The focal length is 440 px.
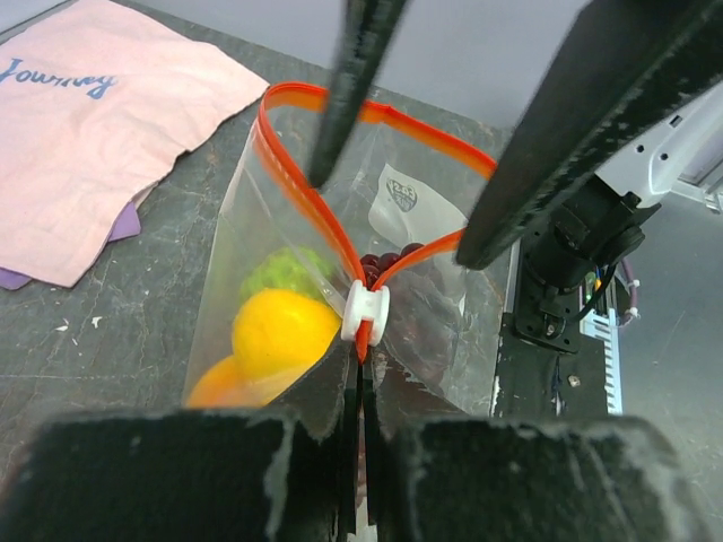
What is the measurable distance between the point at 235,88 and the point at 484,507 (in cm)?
64.3

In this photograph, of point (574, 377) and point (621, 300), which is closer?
point (574, 377)

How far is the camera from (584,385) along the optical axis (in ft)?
1.394

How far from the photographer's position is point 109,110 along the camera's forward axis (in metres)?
0.500

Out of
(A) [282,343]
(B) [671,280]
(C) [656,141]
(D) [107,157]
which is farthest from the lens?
(B) [671,280]

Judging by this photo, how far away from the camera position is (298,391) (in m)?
0.086

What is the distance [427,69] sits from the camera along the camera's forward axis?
0.666 m

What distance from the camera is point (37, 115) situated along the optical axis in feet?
1.529

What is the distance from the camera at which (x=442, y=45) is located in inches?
24.99

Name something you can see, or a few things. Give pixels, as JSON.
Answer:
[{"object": "thin red-orange zipper strip", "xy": [296, 169]}]

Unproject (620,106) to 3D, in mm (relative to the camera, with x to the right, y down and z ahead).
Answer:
(41, -27, 71)

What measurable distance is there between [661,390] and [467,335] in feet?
0.677

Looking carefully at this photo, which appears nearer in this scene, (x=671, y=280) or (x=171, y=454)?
(x=171, y=454)

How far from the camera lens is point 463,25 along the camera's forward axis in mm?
608

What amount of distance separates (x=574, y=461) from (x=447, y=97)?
0.725 meters

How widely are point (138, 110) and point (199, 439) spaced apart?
58.3 cm

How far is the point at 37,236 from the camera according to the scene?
1.317ft

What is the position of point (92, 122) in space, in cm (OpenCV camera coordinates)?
(-30.8, -16.5, 48.5)
